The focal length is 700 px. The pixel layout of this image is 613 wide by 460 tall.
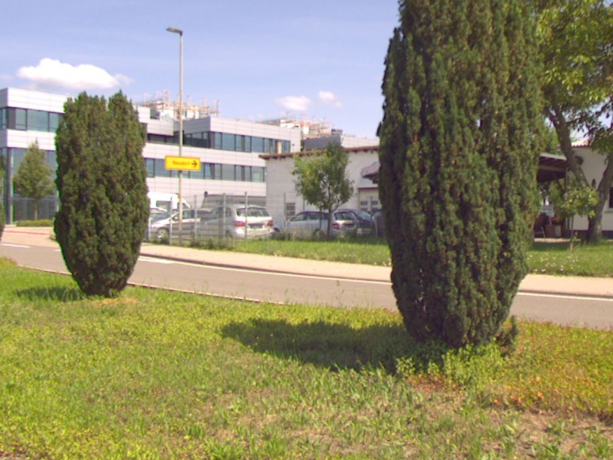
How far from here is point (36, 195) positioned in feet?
201

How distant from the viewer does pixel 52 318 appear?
10.4 meters

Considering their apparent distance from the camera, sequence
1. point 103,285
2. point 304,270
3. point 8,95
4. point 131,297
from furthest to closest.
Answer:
point 8,95 → point 304,270 → point 131,297 → point 103,285

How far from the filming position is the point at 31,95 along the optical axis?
79.9 meters

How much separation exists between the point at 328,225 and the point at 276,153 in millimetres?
31310

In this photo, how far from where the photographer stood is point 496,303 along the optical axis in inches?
223

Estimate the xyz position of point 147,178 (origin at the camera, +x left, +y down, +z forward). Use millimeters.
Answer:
(2542, -821, 11426)

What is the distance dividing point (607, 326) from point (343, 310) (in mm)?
3882

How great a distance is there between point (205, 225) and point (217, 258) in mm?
3225

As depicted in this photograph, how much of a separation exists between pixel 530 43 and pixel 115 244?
7209mm

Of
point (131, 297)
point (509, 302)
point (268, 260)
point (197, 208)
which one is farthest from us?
point (197, 208)

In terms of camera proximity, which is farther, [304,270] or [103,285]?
[304,270]

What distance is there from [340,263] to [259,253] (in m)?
4.54

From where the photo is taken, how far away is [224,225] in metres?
24.6

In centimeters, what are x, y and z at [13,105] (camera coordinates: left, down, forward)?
(3191, -1329, 7845)

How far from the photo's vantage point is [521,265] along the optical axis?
569 cm

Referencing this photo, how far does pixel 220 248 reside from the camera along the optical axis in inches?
975

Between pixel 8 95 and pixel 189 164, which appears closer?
pixel 189 164

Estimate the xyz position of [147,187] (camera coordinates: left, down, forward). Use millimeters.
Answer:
(2522, -660, 11330)

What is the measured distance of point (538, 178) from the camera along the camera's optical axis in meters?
5.84

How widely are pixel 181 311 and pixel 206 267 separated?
963 centimetres

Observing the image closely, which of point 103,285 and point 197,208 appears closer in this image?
point 103,285

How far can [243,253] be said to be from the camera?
76.4 ft
